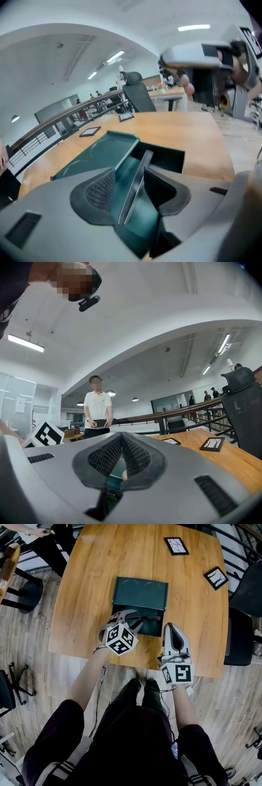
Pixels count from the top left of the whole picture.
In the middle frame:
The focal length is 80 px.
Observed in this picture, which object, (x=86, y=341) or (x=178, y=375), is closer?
(x=86, y=341)

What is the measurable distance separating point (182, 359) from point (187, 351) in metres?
0.61

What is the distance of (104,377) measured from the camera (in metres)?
4.26

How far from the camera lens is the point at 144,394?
662.9cm

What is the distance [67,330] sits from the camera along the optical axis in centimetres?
174.2

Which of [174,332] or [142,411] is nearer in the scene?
[174,332]

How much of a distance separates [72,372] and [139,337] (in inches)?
119.02

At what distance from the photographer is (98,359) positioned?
72.42 inches

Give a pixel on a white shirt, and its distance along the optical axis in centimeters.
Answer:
(97, 407), 116.9 centimeters

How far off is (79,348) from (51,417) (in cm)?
337.6

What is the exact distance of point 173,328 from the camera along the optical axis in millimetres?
1109

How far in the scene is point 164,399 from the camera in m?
6.38

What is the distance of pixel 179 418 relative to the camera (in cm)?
599.4

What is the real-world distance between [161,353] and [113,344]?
8.504ft

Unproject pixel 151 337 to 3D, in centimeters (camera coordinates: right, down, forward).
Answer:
(41.1, -103.2, 126.2)

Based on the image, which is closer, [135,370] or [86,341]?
[86,341]

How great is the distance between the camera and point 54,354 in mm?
2212

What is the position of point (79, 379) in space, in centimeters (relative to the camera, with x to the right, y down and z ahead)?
(-164.1, -44.2, 213.6)
